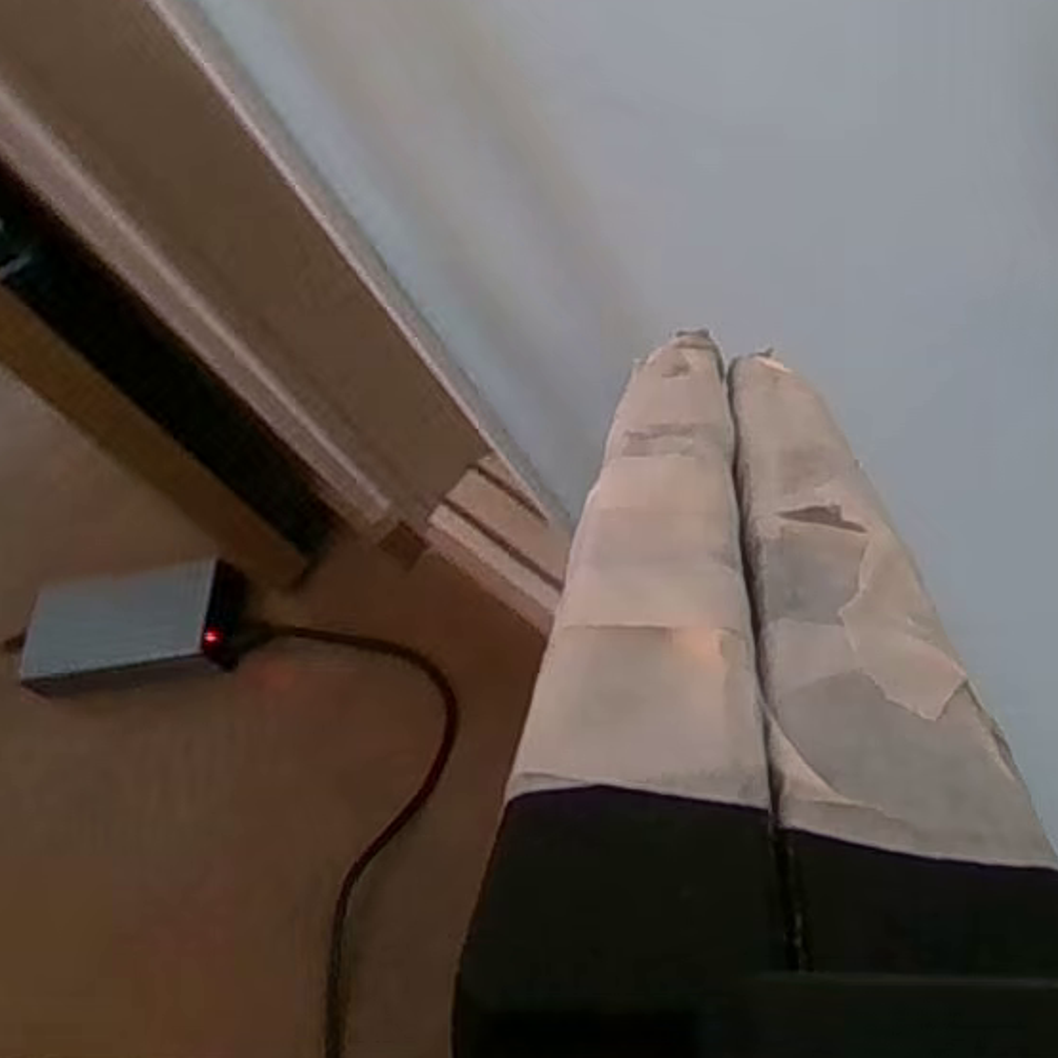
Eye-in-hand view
Figure out the length of the grey power adapter at pixel column 130, row 628.
I'd guess 22.1 cm.
what is distance of the grey power adapter at pixel column 130, row 628 to the camera
It's 118.5 cm away.
